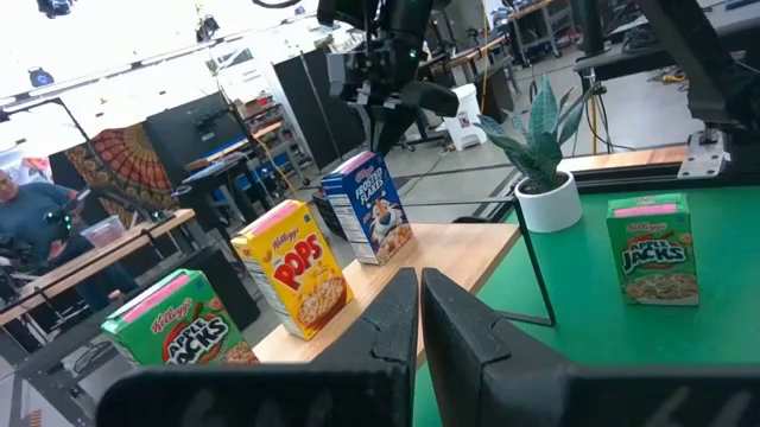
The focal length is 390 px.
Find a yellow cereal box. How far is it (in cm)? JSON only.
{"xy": [280, 244], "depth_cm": 37.1}
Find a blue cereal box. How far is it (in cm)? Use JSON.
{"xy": [362, 196], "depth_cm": 45.0}
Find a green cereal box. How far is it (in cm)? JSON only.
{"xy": [647, 220], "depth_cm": 39.5}
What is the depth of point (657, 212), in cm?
38.9
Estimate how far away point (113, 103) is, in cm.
441.4
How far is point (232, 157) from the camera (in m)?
3.517
